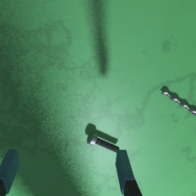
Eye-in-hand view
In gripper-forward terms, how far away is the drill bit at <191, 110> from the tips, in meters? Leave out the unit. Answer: 0.044
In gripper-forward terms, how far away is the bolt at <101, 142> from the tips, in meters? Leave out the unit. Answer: 0.039
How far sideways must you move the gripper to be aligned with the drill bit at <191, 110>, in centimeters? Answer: 10.3 to the right
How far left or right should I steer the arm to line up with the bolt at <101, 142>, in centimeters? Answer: 2.8 to the right
